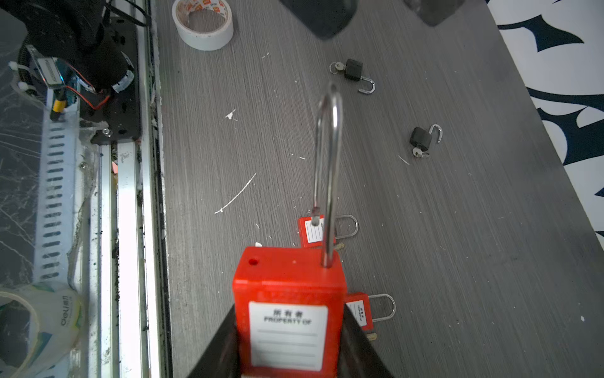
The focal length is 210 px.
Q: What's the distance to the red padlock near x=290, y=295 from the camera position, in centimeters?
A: 7 centimeters
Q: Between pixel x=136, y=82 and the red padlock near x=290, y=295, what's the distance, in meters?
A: 0.38 meters
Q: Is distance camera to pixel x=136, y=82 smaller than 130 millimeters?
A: no
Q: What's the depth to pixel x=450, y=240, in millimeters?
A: 333 millimeters
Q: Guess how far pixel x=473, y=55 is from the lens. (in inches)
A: 17 inches
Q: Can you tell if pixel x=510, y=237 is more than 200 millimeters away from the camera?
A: yes
